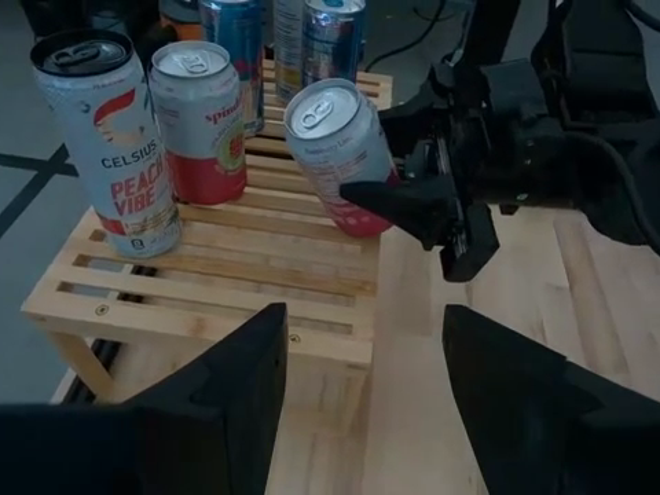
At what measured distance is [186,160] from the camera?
35.7 centimetres

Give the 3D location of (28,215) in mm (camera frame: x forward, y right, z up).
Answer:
(1738, -1178, 126)

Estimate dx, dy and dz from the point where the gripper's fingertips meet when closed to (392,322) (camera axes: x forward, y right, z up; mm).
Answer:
(413, 62, -68)

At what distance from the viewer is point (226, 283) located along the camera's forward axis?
0.345 metres

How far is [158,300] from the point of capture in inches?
13.09

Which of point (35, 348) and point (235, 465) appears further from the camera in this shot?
point (35, 348)

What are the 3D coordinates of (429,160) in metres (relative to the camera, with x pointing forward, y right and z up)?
(0.358, 0.080, 0.070)

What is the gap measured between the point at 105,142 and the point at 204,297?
0.123 m

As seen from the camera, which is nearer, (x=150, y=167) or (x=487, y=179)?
(x=150, y=167)

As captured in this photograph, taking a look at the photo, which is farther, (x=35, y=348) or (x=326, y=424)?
(x=35, y=348)

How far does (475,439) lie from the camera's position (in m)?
0.089

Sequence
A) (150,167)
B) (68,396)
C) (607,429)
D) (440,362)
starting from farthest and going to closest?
(440,362)
(68,396)
(150,167)
(607,429)

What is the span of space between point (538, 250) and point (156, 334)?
514 mm

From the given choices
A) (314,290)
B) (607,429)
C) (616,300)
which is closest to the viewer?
(607,429)

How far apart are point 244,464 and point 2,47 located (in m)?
3.288

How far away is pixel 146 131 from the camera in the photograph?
10.78 inches

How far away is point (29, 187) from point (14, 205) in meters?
0.105

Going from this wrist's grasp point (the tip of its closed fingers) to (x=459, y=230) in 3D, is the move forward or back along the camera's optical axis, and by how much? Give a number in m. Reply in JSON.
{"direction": "forward", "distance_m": 0.198}

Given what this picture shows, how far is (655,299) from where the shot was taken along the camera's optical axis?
574 millimetres

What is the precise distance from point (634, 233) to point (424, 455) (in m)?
0.280

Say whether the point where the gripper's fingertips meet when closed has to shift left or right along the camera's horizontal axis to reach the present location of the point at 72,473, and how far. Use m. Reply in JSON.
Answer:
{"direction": "left", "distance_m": 0.033}

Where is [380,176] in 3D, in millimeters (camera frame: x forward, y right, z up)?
(300, 34, 48)

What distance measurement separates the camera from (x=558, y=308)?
1.815 ft

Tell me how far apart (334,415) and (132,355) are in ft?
0.730

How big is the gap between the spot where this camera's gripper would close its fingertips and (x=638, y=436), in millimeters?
65

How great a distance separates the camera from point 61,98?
0.802ft

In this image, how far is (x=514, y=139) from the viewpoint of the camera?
28.6 cm
